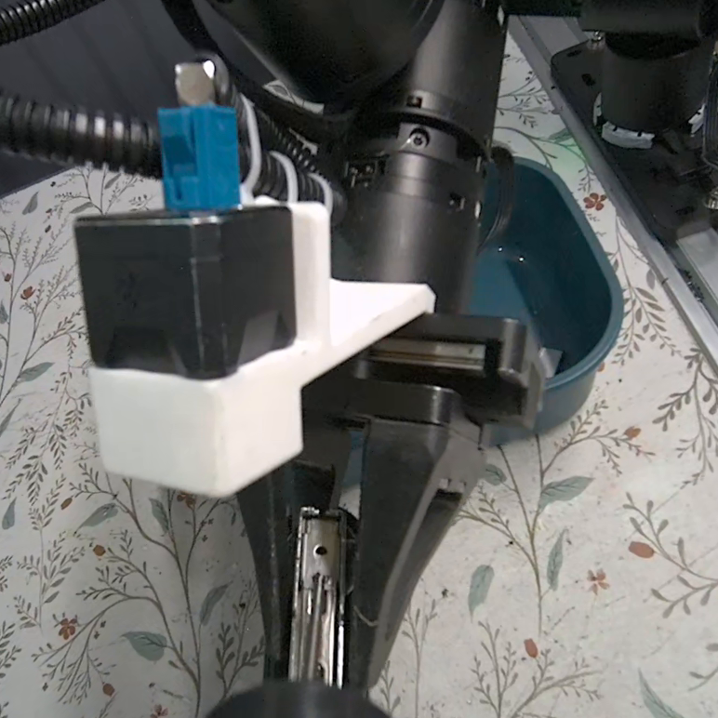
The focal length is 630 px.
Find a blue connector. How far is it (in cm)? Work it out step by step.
Location: (196, 154)
Endpoints: (161, 161), (238, 155)
Apparent size = sqrt((238 - 161)^2 + (161 - 155)^2) = 77 px
Real size: about 1.3 cm
Depth = focal length * real size / apparent size = 630 * 1.3 / 77 = 10.6 cm
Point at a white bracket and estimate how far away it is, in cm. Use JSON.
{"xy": [210, 424], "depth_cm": 9.9}
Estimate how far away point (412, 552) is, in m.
0.19
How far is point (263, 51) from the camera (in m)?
0.16
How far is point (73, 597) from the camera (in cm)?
40.4
